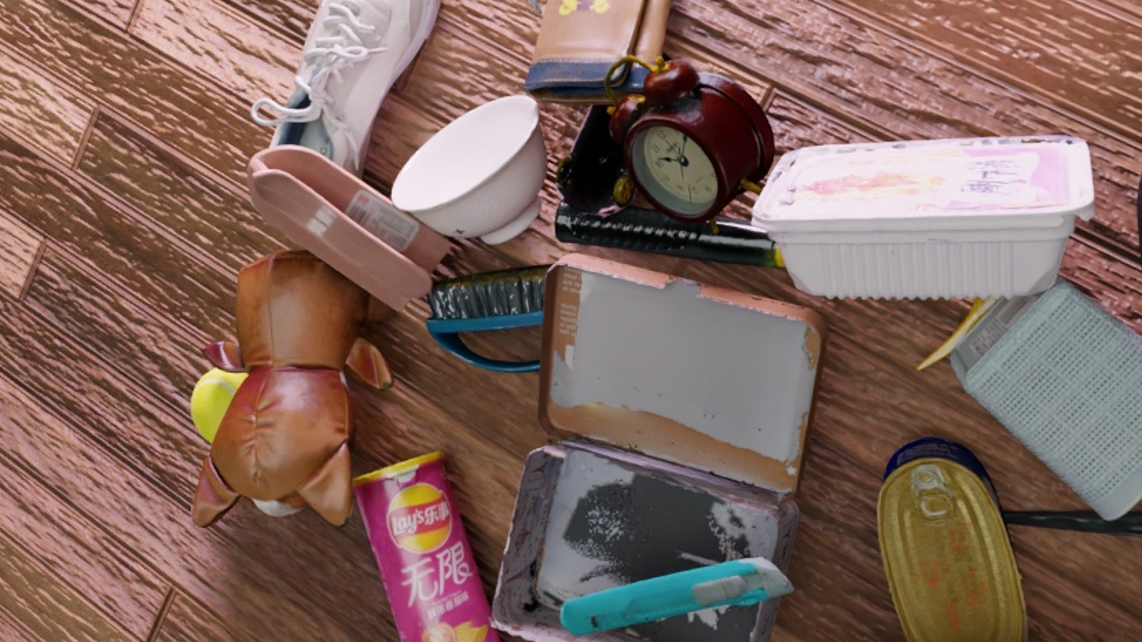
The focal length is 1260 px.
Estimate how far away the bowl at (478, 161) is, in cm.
86.7
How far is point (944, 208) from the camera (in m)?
0.68
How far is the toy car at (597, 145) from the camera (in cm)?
84.3
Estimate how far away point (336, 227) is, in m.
0.83
